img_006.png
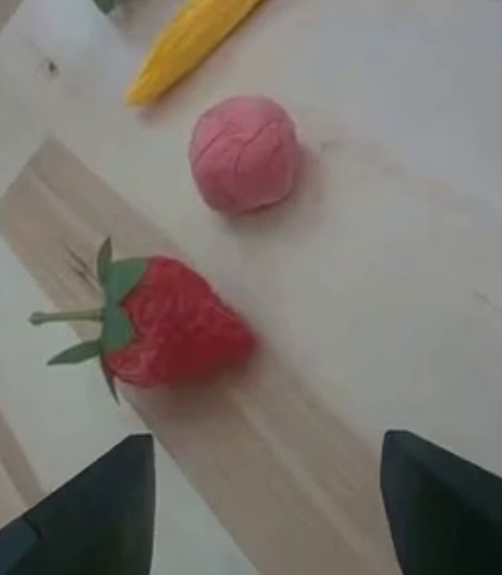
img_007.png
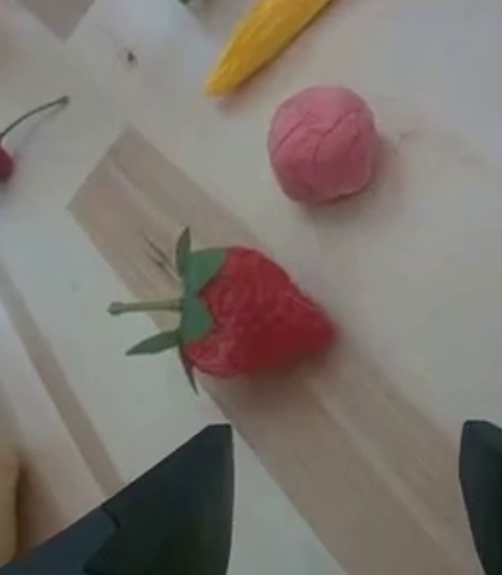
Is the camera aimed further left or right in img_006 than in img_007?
right
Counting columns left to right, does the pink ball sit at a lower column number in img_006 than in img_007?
yes
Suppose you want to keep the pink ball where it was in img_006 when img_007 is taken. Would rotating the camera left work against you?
yes
